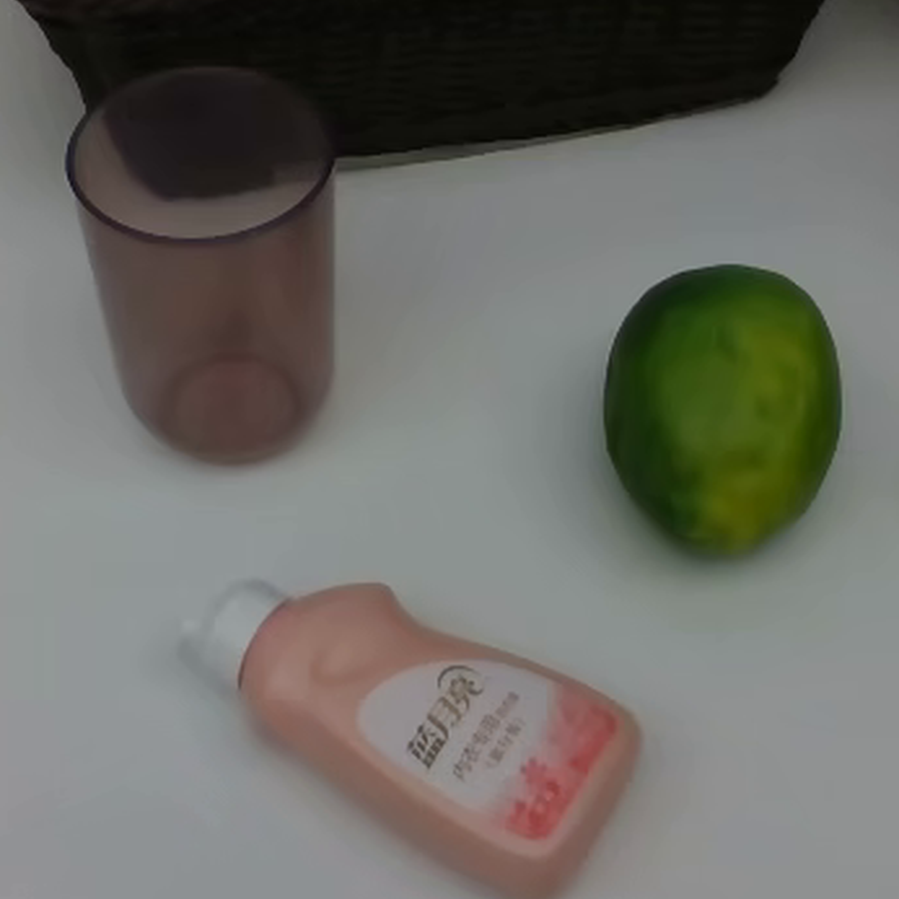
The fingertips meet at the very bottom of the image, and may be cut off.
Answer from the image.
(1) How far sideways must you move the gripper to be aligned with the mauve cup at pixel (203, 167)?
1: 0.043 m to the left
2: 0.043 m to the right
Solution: 1
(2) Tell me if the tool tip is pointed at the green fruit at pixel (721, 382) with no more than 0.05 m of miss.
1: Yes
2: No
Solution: 2
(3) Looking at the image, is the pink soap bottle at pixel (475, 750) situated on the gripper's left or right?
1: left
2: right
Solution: 2
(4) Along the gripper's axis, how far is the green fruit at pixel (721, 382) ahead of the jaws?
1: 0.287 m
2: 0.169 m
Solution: 1
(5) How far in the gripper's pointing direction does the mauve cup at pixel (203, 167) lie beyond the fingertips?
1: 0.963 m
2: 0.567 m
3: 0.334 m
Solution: 3
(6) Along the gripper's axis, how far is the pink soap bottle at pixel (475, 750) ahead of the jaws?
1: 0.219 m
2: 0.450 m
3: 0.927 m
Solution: 1
